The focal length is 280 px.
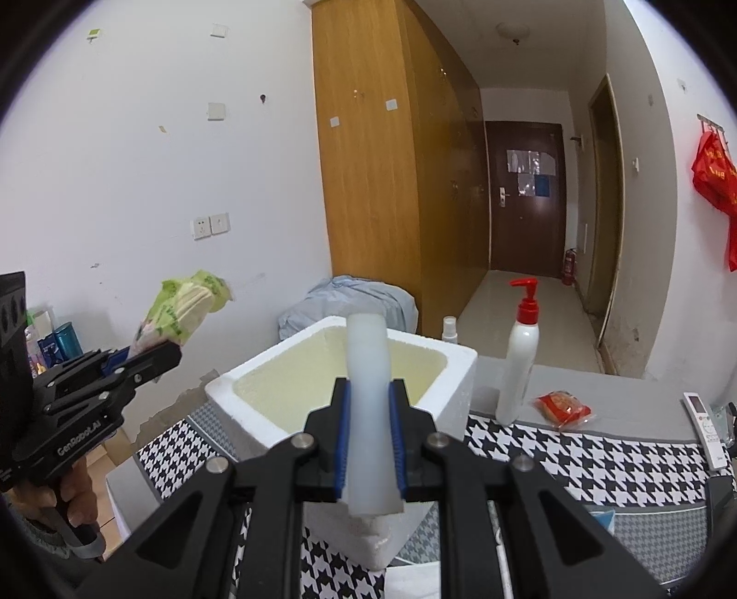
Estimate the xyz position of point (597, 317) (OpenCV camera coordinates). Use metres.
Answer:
(2.151, 0.033, 2.020)

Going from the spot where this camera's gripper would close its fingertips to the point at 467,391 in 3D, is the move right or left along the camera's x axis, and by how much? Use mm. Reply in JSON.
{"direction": "right", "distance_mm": 83}

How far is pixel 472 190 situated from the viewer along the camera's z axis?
7.804 feet

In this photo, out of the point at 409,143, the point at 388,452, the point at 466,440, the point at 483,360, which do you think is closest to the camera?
the point at 388,452

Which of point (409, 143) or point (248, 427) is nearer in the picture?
point (248, 427)

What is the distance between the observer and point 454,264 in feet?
6.686

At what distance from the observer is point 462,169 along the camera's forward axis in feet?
6.561

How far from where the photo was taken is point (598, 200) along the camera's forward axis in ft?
5.785

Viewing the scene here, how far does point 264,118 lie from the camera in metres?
1.088

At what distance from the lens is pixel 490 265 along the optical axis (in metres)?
3.600

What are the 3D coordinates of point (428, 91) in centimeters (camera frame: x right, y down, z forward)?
(35.3, -132.1, 127.2)

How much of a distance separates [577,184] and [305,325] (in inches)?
140.08

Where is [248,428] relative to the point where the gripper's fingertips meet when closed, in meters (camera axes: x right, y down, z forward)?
(-0.083, 0.041, 0.040)

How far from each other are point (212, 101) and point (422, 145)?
1.068 m

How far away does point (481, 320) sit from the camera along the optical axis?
7.608 ft

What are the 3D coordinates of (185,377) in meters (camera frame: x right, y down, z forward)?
(-0.792, 0.276, 1.015)

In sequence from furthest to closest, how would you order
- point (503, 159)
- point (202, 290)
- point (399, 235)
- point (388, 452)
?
1. point (503, 159)
2. point (399, 235)
3. point (202, 290)
4. point (388, 452)

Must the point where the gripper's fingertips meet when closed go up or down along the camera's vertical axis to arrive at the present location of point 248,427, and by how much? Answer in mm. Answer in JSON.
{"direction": "down", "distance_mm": 41}

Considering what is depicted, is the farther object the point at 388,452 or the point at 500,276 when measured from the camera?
the point at 500,276

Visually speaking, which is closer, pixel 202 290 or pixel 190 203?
pixel 202 290

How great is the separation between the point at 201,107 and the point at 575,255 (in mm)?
3805

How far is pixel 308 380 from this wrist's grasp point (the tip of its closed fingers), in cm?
18.6

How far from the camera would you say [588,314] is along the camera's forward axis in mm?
2137

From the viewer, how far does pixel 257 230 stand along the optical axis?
1.233 m

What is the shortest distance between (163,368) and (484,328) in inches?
90.21

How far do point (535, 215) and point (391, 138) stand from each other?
272.4 centimetres

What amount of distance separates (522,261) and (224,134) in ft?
11.824
